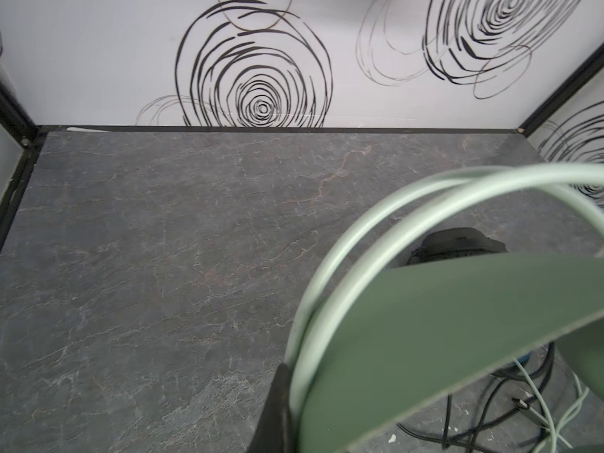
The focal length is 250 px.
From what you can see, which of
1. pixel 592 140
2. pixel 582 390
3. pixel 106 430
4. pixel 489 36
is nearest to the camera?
pixel 106 430

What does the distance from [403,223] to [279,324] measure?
311mm

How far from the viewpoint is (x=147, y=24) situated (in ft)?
1.312

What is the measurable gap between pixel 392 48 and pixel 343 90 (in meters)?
0.113

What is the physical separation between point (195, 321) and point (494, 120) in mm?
866

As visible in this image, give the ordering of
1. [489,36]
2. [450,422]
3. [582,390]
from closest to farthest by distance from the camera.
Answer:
[450,422]
[582,390]
[489,36]

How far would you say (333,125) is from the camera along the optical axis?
61.8 centimetres

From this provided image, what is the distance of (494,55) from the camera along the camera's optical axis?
0.562 metres

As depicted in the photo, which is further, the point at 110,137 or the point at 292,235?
the point at 110,137

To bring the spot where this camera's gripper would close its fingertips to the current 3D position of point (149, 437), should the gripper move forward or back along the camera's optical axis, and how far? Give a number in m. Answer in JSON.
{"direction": "forward", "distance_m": 0.172}

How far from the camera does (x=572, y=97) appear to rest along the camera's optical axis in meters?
0.664

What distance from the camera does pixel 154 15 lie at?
1.295 feet

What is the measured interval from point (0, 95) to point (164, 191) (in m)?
0.290

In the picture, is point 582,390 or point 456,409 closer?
point 456,409

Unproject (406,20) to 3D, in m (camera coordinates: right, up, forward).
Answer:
(0.191, 0.354, 0.474)

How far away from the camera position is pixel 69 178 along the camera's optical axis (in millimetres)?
402

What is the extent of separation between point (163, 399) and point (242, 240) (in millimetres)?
212

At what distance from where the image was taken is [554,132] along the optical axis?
706 mm

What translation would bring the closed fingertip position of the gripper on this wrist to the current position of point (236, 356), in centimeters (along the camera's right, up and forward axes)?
(-8.1, -10.3, 22.5)

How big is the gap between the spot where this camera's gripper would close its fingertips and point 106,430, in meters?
0.305

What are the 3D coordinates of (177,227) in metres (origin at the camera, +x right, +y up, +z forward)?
(-0.196, -0.001, 0.392)

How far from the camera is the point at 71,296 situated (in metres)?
0.319

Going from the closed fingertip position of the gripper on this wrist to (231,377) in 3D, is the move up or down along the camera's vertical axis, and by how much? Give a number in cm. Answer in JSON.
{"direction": "down", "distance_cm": 12.1}

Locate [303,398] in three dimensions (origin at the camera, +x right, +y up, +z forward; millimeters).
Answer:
(0, -46, 71)

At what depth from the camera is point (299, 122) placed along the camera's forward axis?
592 millimetres

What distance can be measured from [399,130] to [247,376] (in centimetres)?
60.3

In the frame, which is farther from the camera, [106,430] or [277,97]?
[277,97]
